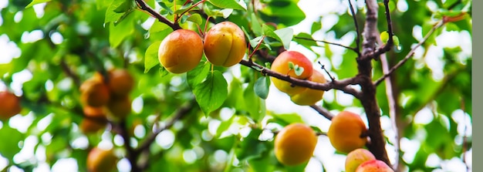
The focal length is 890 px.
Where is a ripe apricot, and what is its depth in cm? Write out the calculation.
Pixel: (180, 51)
Edges: (163, 65), (198, 35)
Apparent size = √((198 − 163)² + (65 − 35)²) = 46 px
Actual size ≈ 4.7 cm
Depth = focal length × actual size / apparent size = 890 × 4.7 / 46 = 90.9 cm
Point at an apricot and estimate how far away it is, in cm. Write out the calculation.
Pixel: (224, 44)
Edges: (221, 65), (229, 21)
Apparent size = √((229 − 221)² + (65 − 21)²) = 45 px
Actual size ≈ 4.5 cm
Depth = focal length × actual size / apparent size = 890 × 4.5 / 45 = 89.0 cm
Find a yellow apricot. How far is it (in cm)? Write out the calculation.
Pixel: (287, 70)
Edges: (285, 92), (296, 52)
Apparent size = √((296 − 285)² + (92 − 52)²) = 41 px
Actual size ≈ 4.9 cm
Depth = focal length × actual size / apparent size = 890 × 4.9 / 41 = 106.4 cm
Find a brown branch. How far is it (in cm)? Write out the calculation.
Pixel: (307, 82)
Edges: (239, 62), (359, 92)
Apparent size = √((359 − 239)² + (92 − 62)²) = 124 px
Actual size ≈ 14.4 cm
Depth = focal length × actual size / apparent size = 890 × 14.4 / 124 = 103.4 cm
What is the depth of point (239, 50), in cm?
92.6
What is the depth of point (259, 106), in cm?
122.7
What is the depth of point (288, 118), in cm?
135.8
